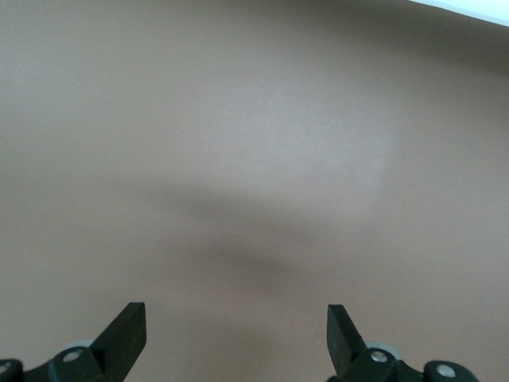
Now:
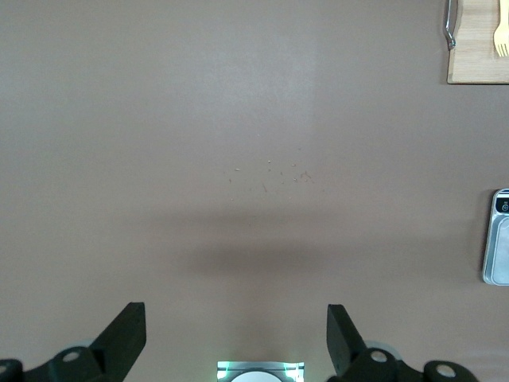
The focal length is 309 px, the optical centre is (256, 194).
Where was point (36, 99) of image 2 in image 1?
[23, 157]
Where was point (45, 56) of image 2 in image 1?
[49, 112]
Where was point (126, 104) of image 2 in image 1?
[127, 193]
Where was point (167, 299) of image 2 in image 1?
out of view
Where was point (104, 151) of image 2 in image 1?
[84, 239]
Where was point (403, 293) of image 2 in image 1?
out of view
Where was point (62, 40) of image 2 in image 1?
[74, 100]
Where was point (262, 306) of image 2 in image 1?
out of view
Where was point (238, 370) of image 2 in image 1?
out of view
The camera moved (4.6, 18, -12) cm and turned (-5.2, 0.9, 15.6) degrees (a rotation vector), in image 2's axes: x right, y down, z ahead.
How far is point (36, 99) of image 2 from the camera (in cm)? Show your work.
In image 1: (23, 157)
Lens distortion: small
With the camera's turn undone = (23, 157) rotated by (5.2, -0.9, -15.6) degrees = (9, 194)
Parallax in y = 194 - 99 = 95 px
Pixels from centre = 194 - 194 = 0 px
Depth = (focal length × move down - pixels from centre × move ahead) / parallax = (309 × 18 - 0 × (-12)) / 95 = (5562 - 0) / 95 = 5562 / 95 = 58.5 cm
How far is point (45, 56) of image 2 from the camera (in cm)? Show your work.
In image 1: (49, 112)
Lens distortion: small
With the camera's turn undone = (49, 112) rotated by (5.2, -0.9, -15.6) degrees = (19, 143)
Parallax in y = 143 - 56 = 87 px
Pixels from centre = 143 - 194 = -51 px
Depth = (focal length × move down - pixels from centre × move ahead) / parallax = (309 × 18 - (-51) × (-12)) / 87 = (5562 - 612) / 87 = 4950 / 87 = 56.9 cm
